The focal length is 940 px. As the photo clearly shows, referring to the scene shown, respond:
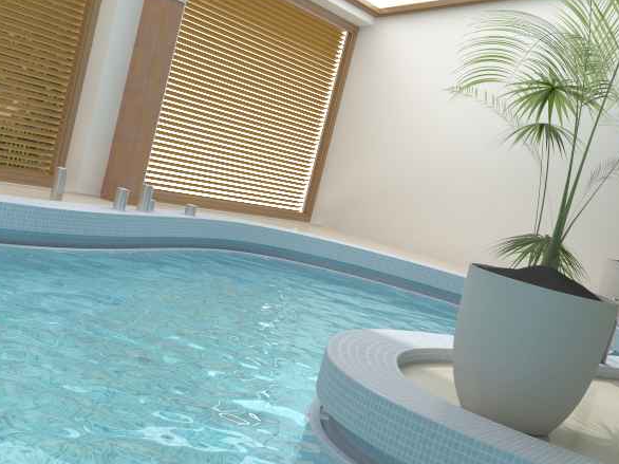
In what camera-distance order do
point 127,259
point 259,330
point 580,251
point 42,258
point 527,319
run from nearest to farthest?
point 527,319
point 259,330
point 42,258
point 127,259
point 580,251

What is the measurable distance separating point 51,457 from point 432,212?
420 inches

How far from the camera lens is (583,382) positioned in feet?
13.3

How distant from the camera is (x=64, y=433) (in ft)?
11.0

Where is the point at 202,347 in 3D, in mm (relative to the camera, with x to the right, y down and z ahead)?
(-614, 659, 5319)

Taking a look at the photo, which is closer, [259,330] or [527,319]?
[527,319]

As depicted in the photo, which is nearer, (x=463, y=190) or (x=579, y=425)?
(x=579, y=425)

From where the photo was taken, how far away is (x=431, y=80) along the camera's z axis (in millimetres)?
13521

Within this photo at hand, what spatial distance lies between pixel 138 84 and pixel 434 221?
5.26 meters

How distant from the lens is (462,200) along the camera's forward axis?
519 inches

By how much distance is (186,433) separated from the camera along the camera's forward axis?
372 cm

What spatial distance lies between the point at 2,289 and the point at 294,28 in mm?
8423

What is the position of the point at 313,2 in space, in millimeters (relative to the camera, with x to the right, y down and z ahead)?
(42, -3122, 12909)

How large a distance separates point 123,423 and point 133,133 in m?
6.45

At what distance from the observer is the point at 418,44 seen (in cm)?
1365

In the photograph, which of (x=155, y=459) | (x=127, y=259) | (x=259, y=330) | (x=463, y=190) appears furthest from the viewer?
(x=463, y=190)

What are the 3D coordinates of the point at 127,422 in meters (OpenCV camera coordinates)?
(-0.72, 0.76, 3.67)

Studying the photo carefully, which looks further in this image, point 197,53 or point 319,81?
point 319,81

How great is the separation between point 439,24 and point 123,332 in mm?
9482

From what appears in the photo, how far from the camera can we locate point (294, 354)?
5770mm

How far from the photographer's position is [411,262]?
35.5ft

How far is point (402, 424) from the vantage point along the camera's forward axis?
12.1 feet

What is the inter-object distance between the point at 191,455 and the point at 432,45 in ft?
35.6
